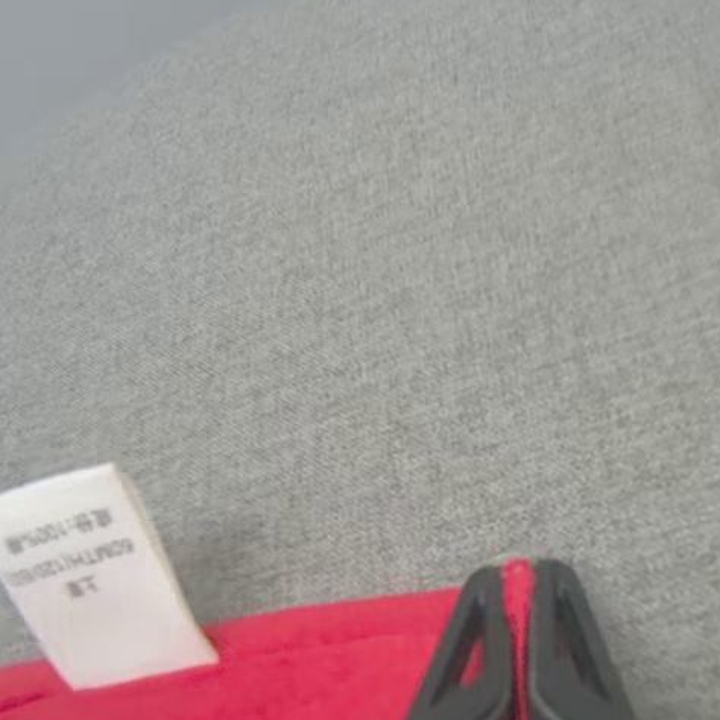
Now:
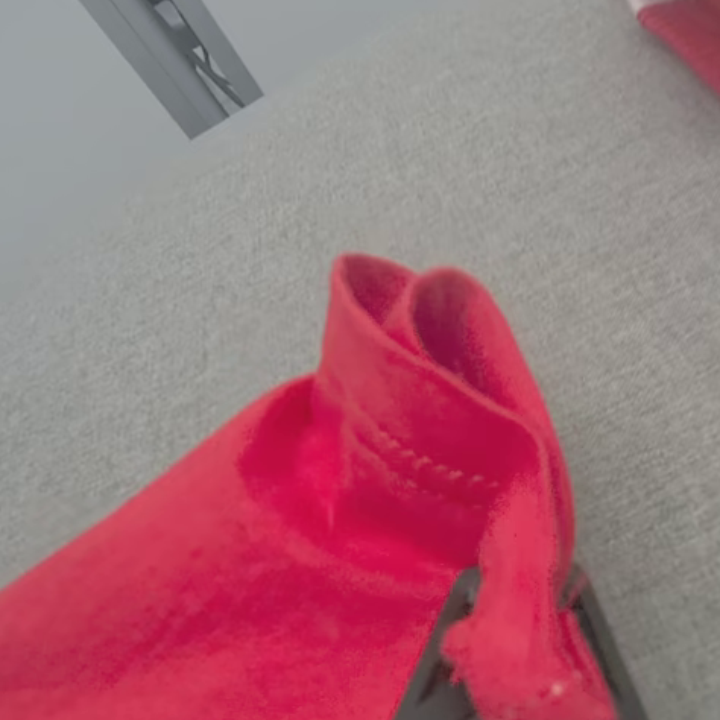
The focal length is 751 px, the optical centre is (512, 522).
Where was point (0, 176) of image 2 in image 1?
out of view
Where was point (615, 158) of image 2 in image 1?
out of view
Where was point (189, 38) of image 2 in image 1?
out of view
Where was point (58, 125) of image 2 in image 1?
out of view
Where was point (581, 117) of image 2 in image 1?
out of view
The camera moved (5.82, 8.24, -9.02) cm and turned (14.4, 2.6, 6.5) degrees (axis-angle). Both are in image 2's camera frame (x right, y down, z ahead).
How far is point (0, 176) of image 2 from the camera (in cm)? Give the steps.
Same point in image 1: out of view, so can't triangulate
Depth ≈ 56.6 cm
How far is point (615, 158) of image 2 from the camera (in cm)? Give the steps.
Same point in image 1: out of view, so can't triangulate
Depth ≈ 17.3 cm
